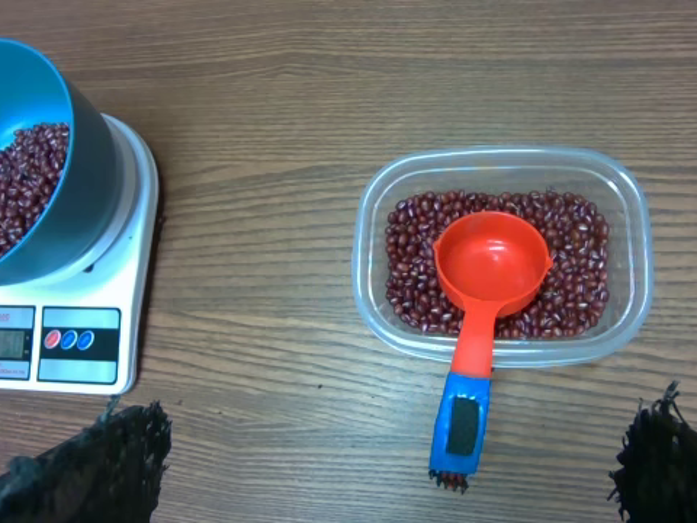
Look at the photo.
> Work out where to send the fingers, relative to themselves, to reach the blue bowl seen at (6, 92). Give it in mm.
295 millimetres left / 40 millimetres up / 293 millimetres forward
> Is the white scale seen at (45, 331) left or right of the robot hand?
Left
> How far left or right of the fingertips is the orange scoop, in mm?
57 millimetres right
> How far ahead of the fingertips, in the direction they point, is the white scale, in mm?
Approx. 225 millimetres
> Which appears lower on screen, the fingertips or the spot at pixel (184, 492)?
The spot at pixel (184, 492)
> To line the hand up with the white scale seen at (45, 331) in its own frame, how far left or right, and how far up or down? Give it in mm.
271 millimetres left / 126 millimetres down
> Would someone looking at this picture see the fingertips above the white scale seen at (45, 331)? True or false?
False
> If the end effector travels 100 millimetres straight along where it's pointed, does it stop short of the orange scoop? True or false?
True
